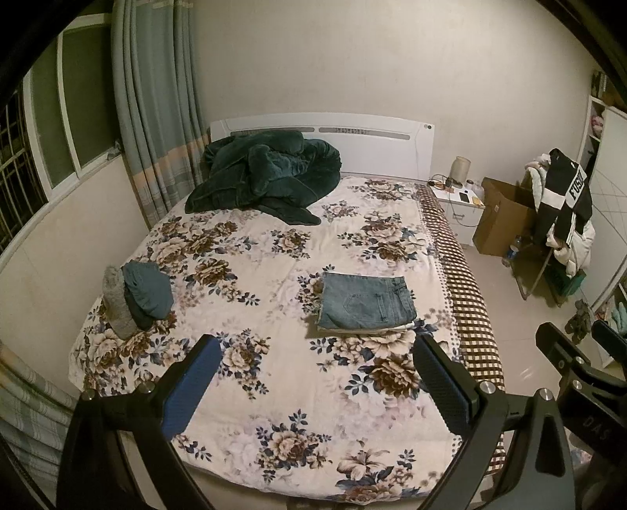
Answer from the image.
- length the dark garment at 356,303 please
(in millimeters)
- Physically, the dark garment at 356,303 is about 320mm in length.
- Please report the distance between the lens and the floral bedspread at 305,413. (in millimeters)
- The estimated depth of the floral bedspread from the camera is 611mm.
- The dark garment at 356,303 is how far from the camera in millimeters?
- The dark garment at 356,303 sits 812mm from the camera.
